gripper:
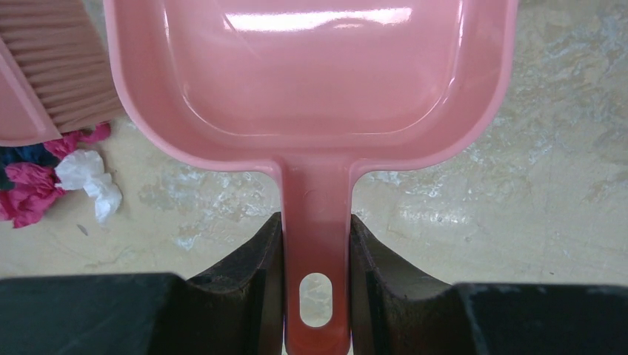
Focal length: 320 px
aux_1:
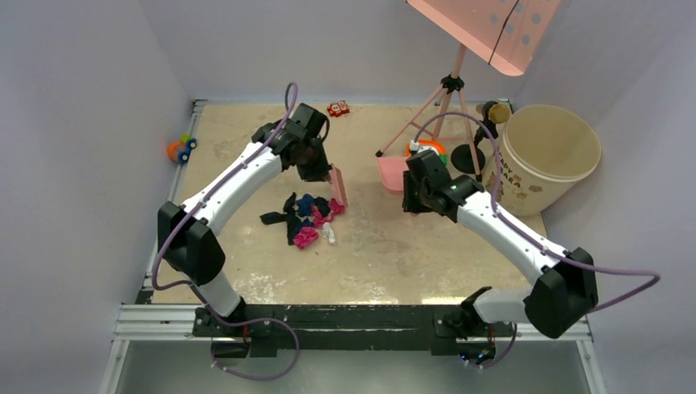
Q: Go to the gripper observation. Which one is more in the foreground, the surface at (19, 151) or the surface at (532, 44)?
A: Looks like the surface at (532, 44).
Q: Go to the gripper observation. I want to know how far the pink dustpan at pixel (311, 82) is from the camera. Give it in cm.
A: The pink dustpan at pixel (311, 82) sits about 14.5 cm away.
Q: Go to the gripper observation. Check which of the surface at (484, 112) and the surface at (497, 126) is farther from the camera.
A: My answer is the surface at (497, 126).
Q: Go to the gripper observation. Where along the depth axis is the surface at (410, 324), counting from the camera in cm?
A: It's 5.2 cm away.
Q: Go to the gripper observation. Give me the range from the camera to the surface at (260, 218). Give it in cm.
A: Estimated at 29.8 cm.
